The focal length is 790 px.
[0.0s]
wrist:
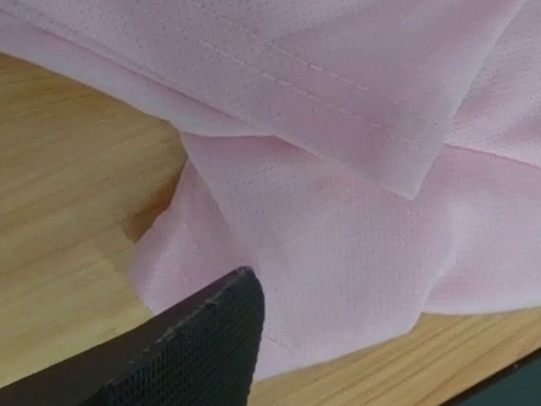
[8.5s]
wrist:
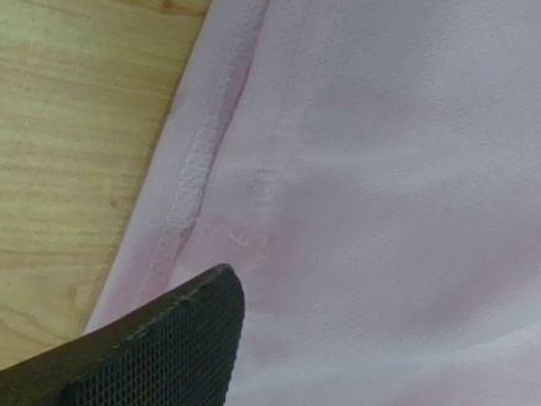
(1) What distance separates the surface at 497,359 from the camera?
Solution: It's roughly 10.1 inches from the lens.
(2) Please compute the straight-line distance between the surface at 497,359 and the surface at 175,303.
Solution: They're about 6.3 inches apart.
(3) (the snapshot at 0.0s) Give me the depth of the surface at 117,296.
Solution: Estimated at 8.4 inches.
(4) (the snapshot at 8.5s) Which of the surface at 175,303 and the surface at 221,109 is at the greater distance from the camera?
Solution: It's the surface at 221,109.
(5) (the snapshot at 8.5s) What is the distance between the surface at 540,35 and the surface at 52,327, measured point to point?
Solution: My estimate is 6.2 inches.
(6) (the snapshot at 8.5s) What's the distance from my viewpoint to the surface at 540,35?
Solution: 8.6 inches, roughly.
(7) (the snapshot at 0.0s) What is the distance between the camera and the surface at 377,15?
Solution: Close to 7.4 inches.
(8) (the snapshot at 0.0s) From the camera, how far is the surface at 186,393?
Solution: It's about 4.5 inches away.
